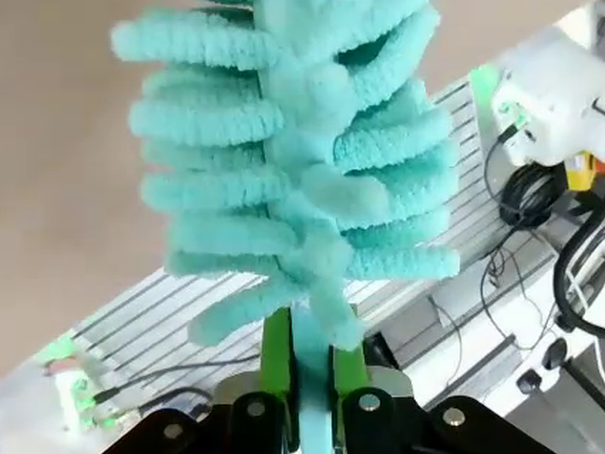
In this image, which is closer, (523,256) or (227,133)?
(227,133)

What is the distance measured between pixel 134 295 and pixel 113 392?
0.144 m

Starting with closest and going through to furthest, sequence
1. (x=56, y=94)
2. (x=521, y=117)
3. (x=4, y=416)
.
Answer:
(x=56, y=94), (x=4, y=416), (x=521, y=117)

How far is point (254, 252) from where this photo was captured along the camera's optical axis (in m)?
0.112

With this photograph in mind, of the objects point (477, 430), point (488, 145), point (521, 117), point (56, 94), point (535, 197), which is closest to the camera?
point (477, 430)

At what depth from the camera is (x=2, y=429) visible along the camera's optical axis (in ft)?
1.673

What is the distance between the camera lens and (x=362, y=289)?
0.782m

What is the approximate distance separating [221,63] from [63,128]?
24.1 cm

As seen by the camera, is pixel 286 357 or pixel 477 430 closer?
pixel 477 430

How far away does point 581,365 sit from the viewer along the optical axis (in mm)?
2394

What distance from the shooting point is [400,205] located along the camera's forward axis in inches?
4.47

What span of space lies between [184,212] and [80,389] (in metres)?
0.588

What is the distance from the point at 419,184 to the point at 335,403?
0.185 feet

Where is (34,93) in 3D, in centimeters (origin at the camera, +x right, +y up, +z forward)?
(-16.1, 7.9, 27.4)

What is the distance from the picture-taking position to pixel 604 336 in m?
0.672

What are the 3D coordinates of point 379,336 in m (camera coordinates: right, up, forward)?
(0.121, -0.173, 0.799)

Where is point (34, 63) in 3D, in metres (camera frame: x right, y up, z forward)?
(-0.157, 0.094, 0.263)

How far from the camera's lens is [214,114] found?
0.328 feet

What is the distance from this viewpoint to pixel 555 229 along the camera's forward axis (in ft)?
2.898

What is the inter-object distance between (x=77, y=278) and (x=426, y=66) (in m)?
0.320

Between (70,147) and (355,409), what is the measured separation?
0.271 m

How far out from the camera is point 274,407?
106mm

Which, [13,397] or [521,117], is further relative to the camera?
[521,117]
